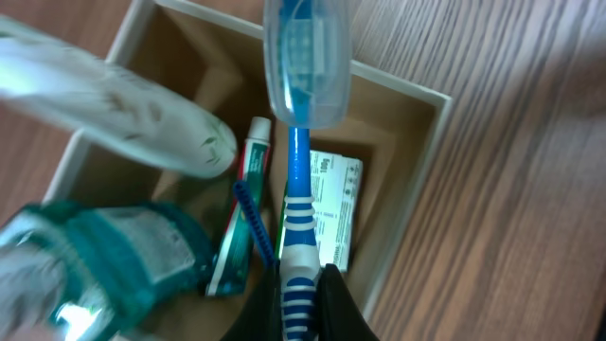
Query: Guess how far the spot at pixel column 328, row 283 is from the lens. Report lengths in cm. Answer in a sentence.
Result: Judging by eye, the spot at pixel column 328, row 283 is 7.8 cm from the camera.
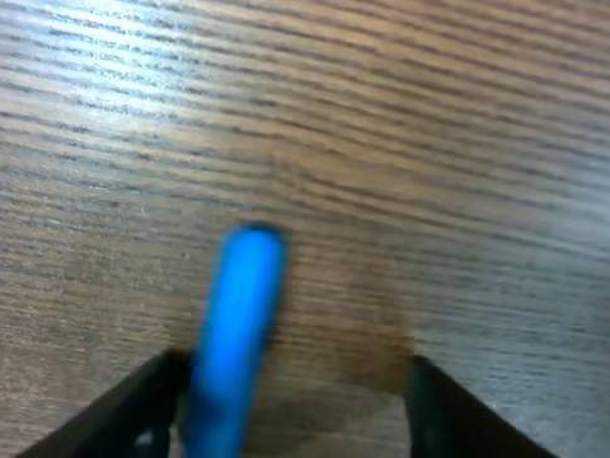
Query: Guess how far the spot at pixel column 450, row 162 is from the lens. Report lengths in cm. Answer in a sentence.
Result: Judging by eye, the spot at pixel column 450, row 162 is 8.5 cm from the camera.
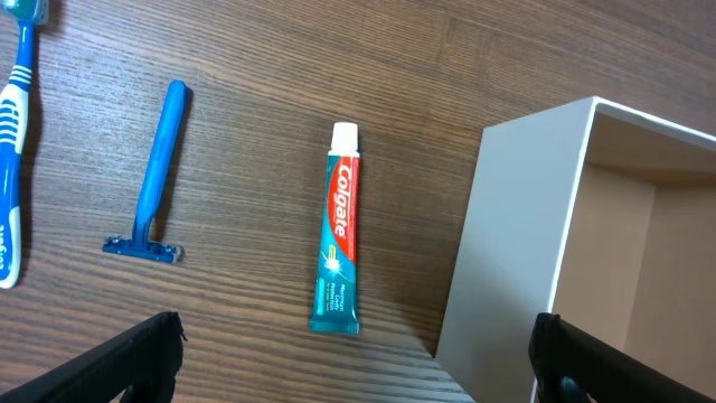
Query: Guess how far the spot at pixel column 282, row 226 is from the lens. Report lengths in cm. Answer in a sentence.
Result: Judging by eye, the spot at pixel column 282, row 226 is 25.0 cm from the camera.
